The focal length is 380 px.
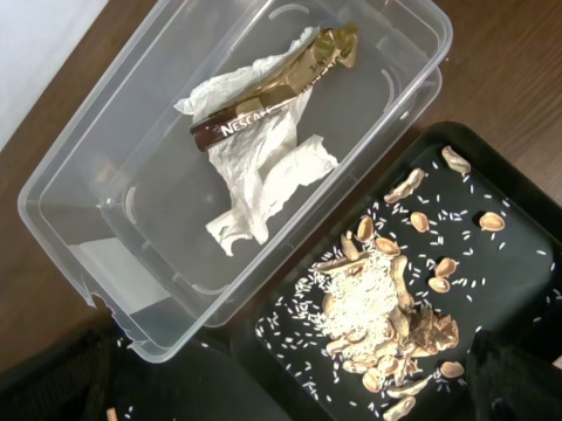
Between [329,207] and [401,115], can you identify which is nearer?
[401,115]

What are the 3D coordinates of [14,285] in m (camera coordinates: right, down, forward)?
(-0.311, 0.088, 0.444)

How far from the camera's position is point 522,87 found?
0.310 m

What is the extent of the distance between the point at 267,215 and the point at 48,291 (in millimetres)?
283

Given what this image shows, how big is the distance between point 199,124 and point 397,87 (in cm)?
17.7

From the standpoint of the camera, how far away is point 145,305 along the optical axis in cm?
31.7

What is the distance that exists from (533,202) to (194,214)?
11.88 inches

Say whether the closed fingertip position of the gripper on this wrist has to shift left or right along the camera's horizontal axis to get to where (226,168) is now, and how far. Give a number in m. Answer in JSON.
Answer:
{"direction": "left", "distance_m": 0.049}

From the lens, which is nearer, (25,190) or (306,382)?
(25,190)

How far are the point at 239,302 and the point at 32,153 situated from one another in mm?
299

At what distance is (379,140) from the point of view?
1.106 feet

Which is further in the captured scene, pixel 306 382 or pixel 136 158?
pixel 136 158

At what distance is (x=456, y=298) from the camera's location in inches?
12.67

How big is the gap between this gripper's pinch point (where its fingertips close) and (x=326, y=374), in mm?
282

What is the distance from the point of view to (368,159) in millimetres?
340

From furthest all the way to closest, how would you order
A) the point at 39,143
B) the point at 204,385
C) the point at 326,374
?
the point at 39,143 > the point at 204,385 > the point at 326,374

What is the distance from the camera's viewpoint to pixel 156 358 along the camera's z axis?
276mm

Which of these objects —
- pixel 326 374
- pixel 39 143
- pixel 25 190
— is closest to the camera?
pixel 25 190

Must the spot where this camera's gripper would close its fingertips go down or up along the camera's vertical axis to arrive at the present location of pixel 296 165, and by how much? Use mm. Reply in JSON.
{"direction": "up", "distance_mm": 73}

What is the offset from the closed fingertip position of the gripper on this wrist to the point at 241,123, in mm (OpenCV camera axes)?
(-34, -109, 229)

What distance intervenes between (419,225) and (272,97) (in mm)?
170

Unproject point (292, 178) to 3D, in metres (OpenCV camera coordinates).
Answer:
(0.010, -0.029, 0.338)

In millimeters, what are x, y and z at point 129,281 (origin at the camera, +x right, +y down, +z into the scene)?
(-133, 62, 336)

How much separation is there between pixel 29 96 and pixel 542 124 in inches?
20.24

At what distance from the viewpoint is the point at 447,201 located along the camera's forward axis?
12.74 inches

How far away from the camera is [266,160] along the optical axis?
0.330 m

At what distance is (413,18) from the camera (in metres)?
0.263
